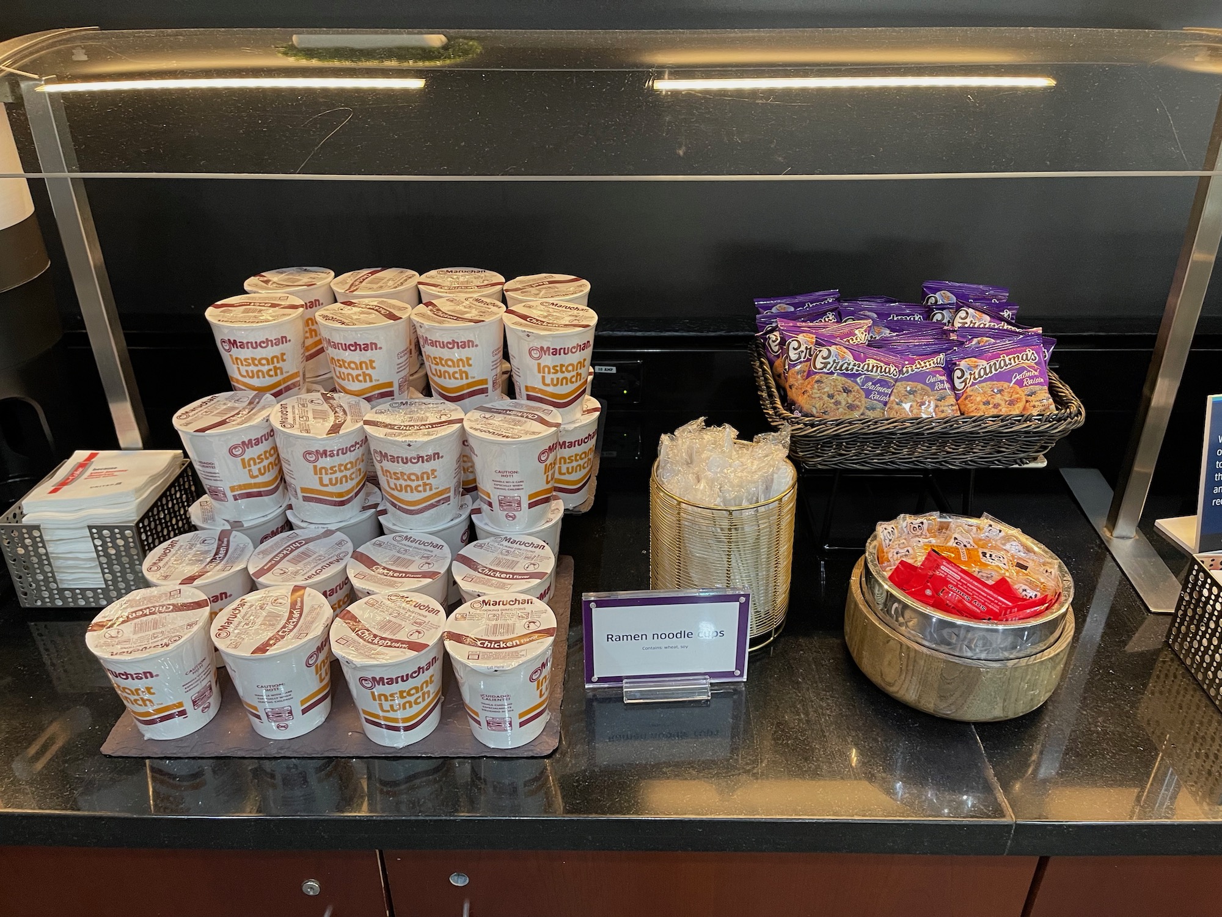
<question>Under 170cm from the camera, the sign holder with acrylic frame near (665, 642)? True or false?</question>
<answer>true</answer>
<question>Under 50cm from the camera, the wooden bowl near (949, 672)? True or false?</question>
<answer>false</answer>
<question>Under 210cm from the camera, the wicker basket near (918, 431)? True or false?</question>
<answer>true</answer>
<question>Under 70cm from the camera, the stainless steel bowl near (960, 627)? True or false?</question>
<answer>false</answer>
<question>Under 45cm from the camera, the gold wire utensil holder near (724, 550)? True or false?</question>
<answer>false</answer>
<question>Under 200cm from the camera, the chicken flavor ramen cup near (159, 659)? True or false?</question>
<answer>true</answer>
